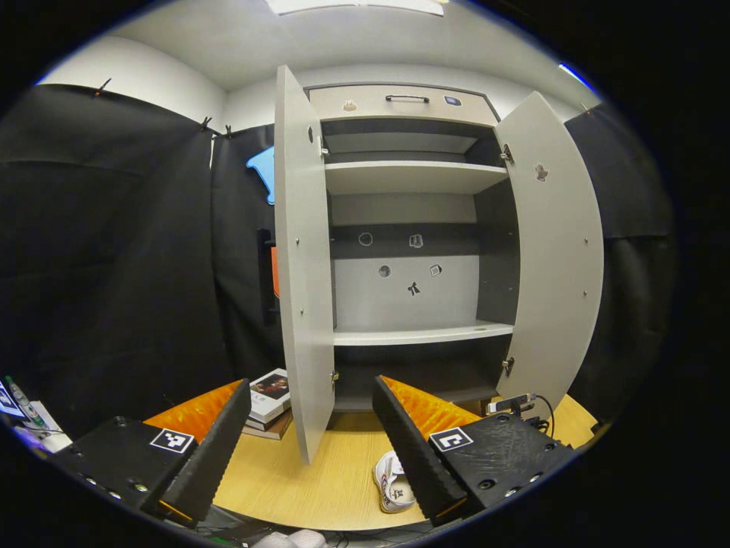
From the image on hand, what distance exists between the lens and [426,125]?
0.50m

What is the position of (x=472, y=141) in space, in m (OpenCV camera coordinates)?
(0.348, -0.445, 0.582)

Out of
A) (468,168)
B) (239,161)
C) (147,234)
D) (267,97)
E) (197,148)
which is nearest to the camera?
(468,168)

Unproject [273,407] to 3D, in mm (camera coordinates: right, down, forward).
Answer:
(-227, 408, 524)

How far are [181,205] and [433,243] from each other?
92.2cm

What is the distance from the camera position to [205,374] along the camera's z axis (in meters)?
0.73

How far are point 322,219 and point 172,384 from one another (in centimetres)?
82.9

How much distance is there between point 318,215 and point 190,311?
0.70m

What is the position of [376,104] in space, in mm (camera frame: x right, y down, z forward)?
(54, -459, 453)

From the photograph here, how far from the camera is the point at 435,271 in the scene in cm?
76.8

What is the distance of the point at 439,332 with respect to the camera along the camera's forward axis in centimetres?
54.4

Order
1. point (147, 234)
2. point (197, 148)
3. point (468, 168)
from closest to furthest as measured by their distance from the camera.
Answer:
point (468, 168) → point (147, 234) → point (197, 148)

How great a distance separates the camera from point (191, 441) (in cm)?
5.1

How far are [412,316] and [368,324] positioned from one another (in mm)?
148

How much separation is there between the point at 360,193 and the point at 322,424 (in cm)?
69.8

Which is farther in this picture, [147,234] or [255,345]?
[255,345]

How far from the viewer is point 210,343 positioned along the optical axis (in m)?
0.78

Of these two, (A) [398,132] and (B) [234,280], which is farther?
(B) [234,280]

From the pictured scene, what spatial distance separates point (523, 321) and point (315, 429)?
49.2 cm

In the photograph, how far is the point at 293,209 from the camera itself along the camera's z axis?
0.877 ft

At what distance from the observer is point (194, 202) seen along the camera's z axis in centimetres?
74.4

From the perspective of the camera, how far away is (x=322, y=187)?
0.45m

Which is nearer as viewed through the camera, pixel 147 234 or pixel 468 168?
pixel 468 168
